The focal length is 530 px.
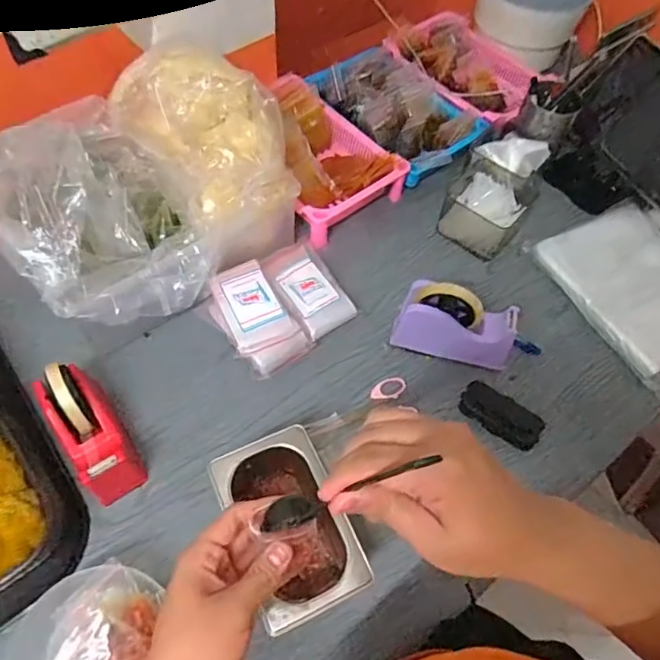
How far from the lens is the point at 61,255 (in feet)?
1.963

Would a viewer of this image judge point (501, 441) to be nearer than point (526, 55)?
Yes

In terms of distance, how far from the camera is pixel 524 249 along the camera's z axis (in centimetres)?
85.4

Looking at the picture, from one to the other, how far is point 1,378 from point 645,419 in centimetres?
85.4

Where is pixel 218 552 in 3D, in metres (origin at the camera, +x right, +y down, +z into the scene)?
(-0.083, 0.167, 0.400)

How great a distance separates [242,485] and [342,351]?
0.238m

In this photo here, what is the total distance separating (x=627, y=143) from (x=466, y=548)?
84.7 centimetres

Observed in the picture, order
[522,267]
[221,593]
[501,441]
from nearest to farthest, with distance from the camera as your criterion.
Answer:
[221,593], [501,441], [522,267]

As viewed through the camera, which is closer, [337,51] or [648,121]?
[648,121]

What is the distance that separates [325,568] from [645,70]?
0.882m

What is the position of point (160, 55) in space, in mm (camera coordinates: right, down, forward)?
(-228, -369, 718)

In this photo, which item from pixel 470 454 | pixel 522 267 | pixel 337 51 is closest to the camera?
pixel 470 454

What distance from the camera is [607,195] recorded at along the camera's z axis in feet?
3.088

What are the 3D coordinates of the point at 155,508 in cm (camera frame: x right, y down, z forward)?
(-20.8, 21.3, 63.5)

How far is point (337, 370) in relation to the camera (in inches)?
28.52

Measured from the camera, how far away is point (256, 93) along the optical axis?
2.294 feet

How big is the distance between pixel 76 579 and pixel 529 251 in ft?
2.473

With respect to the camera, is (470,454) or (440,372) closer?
(470,454)

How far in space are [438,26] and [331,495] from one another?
1.033 m

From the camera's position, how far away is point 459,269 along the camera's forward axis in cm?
83.0

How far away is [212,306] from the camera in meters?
0.741

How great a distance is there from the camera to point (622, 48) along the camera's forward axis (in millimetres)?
856

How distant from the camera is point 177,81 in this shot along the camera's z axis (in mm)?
710
